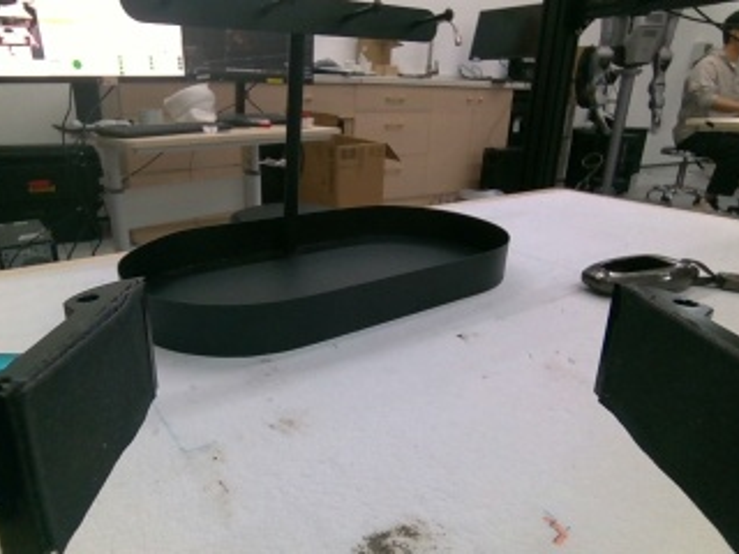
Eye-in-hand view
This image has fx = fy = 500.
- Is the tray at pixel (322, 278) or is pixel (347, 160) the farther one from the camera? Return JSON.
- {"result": "pixel (347, 160)"}
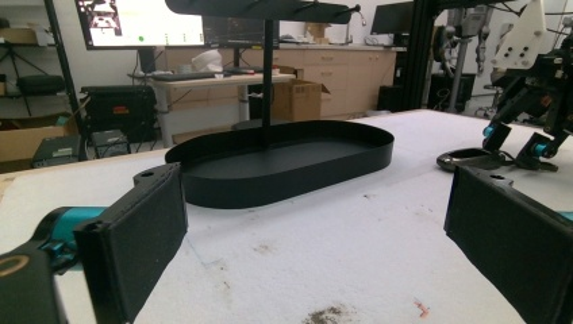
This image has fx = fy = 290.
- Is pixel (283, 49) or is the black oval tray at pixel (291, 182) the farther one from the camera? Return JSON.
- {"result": "pixel (283, 49)"}
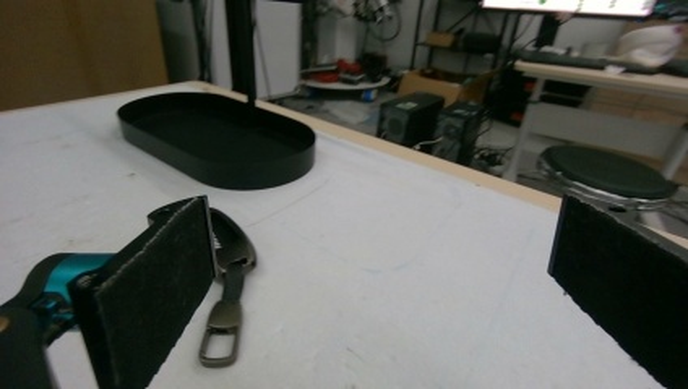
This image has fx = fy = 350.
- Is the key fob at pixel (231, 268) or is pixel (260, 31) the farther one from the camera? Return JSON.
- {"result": "pixel (260, 31)"}
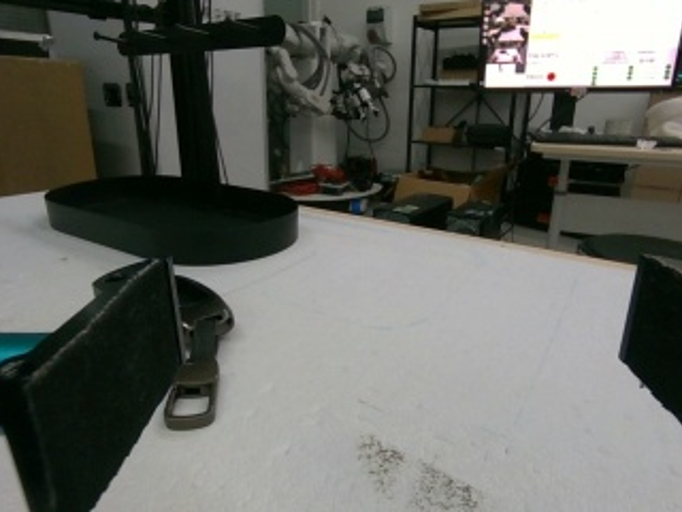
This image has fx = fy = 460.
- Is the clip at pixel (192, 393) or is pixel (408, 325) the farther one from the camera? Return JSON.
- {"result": "pixel (408, 325)"}
